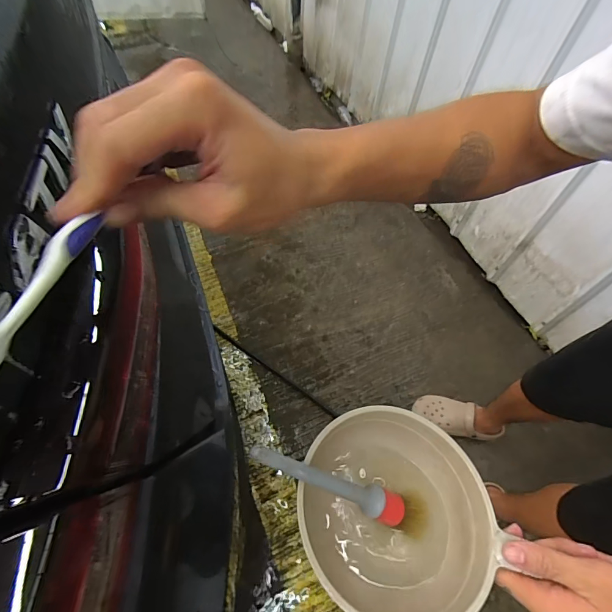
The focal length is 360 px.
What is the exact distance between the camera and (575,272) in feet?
3.708

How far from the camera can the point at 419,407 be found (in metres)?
1.058

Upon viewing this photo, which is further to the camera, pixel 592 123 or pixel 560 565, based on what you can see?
pixel 560 565

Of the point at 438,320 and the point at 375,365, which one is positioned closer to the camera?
the point at 375,365

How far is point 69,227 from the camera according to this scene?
0.521 ft

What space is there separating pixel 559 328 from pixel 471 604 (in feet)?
4.035

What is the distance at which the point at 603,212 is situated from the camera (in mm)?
1041

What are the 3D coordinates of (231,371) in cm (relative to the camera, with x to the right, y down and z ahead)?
(-23.2, 20.4, 111.7)

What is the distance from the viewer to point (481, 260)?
59.19 inches

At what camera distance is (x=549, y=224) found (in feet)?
3.963

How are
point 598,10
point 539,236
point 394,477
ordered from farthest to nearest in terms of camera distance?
point 539,236
point 598,10
point 394,477

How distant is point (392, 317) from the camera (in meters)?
1.286

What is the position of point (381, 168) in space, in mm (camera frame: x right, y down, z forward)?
(50, -92, 240)

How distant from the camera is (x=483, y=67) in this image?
1.300 metres

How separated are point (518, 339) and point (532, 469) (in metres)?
0.486

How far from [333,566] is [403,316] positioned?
3.388 feet

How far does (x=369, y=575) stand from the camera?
0.335m

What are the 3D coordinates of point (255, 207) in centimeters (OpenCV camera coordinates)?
(-2.7, -5.3, 19.3)

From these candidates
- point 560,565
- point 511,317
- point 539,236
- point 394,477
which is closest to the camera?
point 560,565

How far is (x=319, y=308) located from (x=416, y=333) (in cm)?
34.9

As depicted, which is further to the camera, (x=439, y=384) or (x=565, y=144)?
(x=439, y=384)

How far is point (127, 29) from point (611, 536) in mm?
2776

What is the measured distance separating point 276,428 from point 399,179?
35.99 inches
